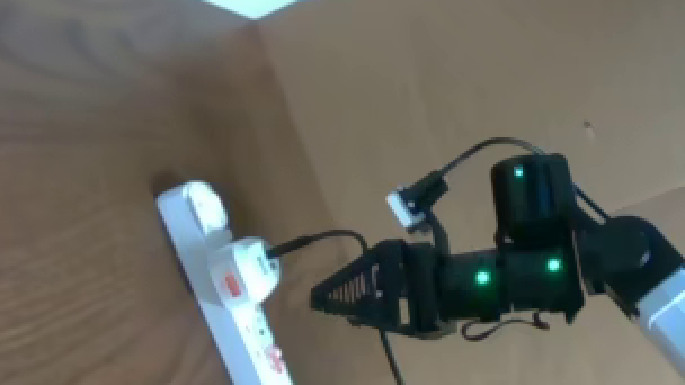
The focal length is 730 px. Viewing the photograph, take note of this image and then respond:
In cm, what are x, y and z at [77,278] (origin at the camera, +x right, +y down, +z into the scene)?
(-16.2, 5.4, 47.4)

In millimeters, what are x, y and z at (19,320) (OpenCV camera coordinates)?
(-173, 70, 415)

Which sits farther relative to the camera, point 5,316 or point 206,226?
point 206,226

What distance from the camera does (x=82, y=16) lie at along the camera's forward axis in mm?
602

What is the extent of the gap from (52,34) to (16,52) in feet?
0.173

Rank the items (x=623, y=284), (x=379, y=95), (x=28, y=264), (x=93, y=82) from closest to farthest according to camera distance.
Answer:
(x=28, y=264) → (x=623, y=284) → (x=93, y=82) → (x=379, y=95)

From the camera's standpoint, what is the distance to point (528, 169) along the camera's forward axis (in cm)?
59.4

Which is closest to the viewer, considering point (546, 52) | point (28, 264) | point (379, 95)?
point (28, 264)

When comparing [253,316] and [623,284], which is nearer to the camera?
[623,284]

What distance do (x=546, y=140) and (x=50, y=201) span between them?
63.2 centimetres

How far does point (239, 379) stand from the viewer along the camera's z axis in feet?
1.951

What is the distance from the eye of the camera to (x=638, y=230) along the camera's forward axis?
527 millimetres

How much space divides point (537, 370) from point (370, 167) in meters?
0.355

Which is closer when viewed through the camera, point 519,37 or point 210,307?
point 210,307

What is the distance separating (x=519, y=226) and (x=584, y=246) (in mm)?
60

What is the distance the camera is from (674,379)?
905mm

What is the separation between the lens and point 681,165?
34.62 inches

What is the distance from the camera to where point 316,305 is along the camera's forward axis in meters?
0.588

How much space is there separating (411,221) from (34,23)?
31.7 centimetres

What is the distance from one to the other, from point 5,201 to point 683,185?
2.495 feet

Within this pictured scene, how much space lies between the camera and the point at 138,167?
59.3 centimetres

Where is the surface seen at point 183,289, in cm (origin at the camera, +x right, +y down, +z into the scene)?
(-12.1, 7.6, 58.5)

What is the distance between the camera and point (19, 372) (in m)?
0.400
